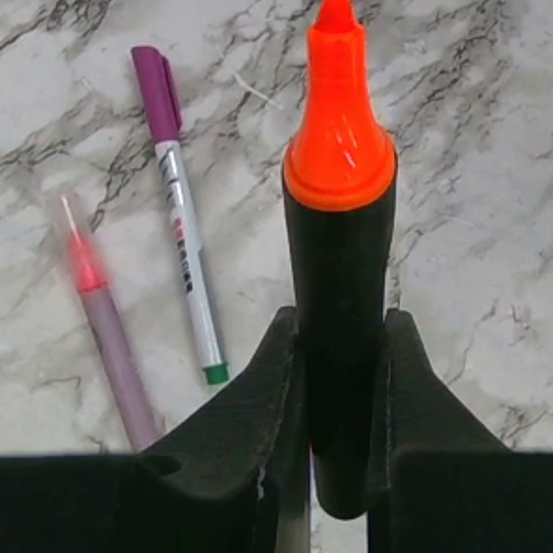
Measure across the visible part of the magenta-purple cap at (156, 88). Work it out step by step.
Actual size ≈ 3.9 cm
Edges: (147, 48), (169, 138)
Apparent size = √((169 − 147)² + (138 − 48)²) = 93 px
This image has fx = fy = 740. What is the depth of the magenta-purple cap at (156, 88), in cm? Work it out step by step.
Distance from the camera = focal length × actual size / apparent size = 740 × 3.9 / 93 = 31.0 cm
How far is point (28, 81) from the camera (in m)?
0.296
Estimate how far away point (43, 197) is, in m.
0.290
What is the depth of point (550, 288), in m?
0.348
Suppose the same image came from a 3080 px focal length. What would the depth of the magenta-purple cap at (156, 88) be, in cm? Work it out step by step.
Distance from the camera = focal length × actual size / apparent size = 3080 × 3.9 / 93 = 129.2 cm
